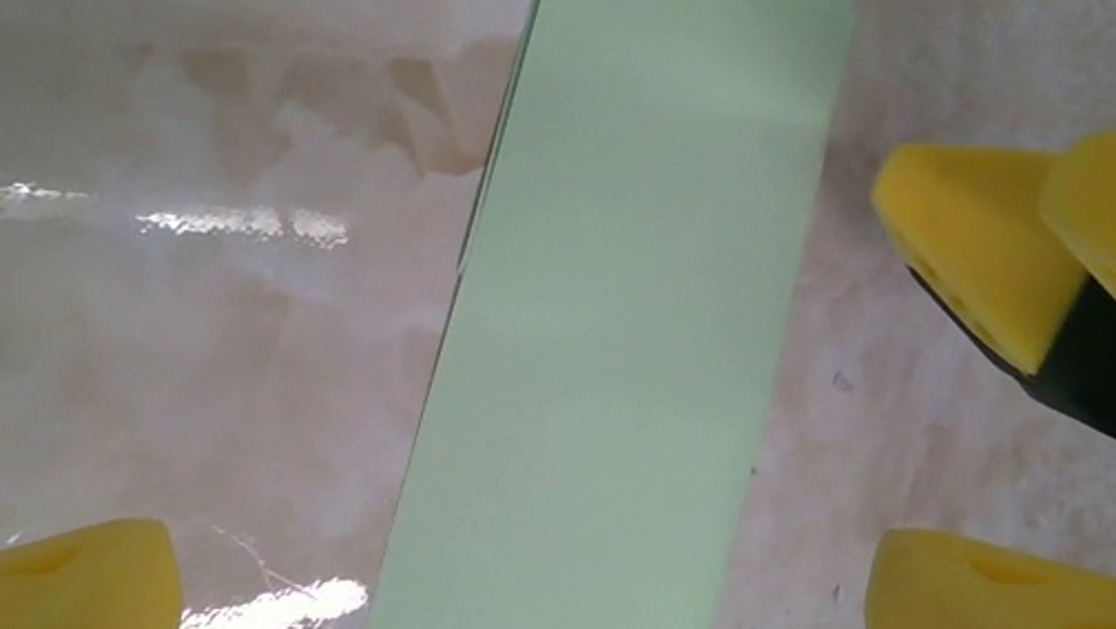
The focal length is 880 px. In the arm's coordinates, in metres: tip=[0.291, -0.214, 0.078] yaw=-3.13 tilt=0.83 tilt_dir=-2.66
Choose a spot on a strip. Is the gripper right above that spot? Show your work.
Strip: pixel (621, 375)
Spot straight below the gripper: (248, 429)
Offset right in the image ~ 0.089 m
Offset up in the image ~ -0.006 m (measured in the arm's xy plane; from this camera angle, the point appears above the landing spot)
Image right, in the arm's axes = (cos(yaw), sin(yaw)) = (cos(-3.13), sin(-3.13)) = (-1.000, -0.012)
Image up, in the arm's axes = (-sin(yaw), cos(yaw)) = (0.012, -1.000)
Move = offset right * image right + offset up * image up = 0.089 * (-1.000, -0.012) + (-0.006) * (0.012, -1.000) = (-0.089, 0.005) m
Target = tip + move = (0.291, -0.214) + (-0.089, 0.005) = (0.202, -0.209) m
Distance to move = sqrt((-0.089)**2 + 0.005**2) = 0.089 m
Lined up (within 0.02 m)? 0.089 >= 0.02, so no
